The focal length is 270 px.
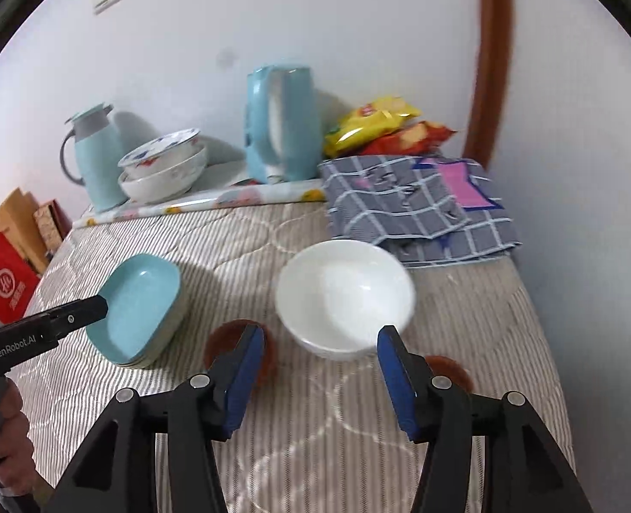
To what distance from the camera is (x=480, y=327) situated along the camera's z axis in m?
0.253

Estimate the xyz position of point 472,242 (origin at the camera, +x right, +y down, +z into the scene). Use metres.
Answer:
(0.213, -0.020, 0.316)

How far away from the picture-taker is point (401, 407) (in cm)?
7.3

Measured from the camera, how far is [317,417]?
20.6cm

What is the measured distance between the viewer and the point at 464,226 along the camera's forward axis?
32.7 cm

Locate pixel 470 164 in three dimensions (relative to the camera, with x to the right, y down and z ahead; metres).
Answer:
(0.259, -0.157, 0.374)

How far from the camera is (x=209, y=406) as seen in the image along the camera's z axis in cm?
6.5

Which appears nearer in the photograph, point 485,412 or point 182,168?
point 485,412

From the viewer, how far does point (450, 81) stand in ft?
1.407

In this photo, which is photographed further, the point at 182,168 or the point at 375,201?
the point at 182,168

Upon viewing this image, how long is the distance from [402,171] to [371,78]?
0.254 meters

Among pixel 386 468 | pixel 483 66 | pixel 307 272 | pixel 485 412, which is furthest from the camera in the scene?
pixel 483 66

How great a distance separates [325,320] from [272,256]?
0.126 m

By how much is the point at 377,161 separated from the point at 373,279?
0.641 ft

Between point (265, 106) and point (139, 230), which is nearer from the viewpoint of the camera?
point (265, 106)

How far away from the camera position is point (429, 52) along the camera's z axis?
1.274 ft

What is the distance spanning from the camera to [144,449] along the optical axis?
49mm

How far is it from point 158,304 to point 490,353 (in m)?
0.390

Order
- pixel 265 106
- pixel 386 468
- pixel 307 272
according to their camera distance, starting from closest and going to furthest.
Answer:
pixel 386 468
pixel 307 272
pixel 265 106

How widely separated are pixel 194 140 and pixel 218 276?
0.290 m

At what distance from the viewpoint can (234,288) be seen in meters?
0.311

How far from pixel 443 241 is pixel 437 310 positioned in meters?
0.104

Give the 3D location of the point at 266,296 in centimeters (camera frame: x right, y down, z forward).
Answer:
(-5.7, 4.6, 30.0)
